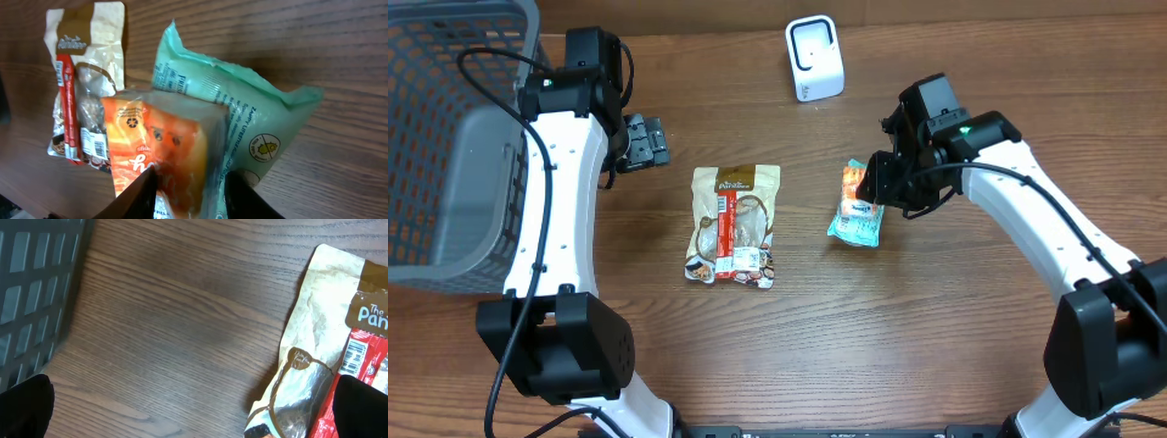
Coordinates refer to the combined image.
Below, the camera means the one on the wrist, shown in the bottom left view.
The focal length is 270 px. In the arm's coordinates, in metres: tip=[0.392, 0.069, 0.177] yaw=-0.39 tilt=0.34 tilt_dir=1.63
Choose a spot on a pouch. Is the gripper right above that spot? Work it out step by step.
Pouch: at (360, 344)
Going straight down, the gripper lands at: (216, 303)
Gap right in the image ≈ 0.127 m
Gap up in the image ≈ -0.027 m
Image right, in the arm's axes = (cos(yaw), sin(yaw)) = (cos(-0.39), sin(-0.39)) = (0.925, -0.380)
Image up, in the arm's axes = (-sin(yaw), cos(yaw)) = (0.380, 0.925)
Move = gap right * image right + gap up * image up = 0.127 * (0.925, -0.380) + (-0.027) * (0.380, 0.925) = (0.107, -0.073) m
Target = tip + move = (0.392, 0.069) + (0.107, -0.073) = (0.499, -0.004) m
Distance to move = sqrt(0.107^2 + (-0.073)^2) = 0.130 m
Lined up (within 0.02 m)? 0.130 >= 0.02, so no
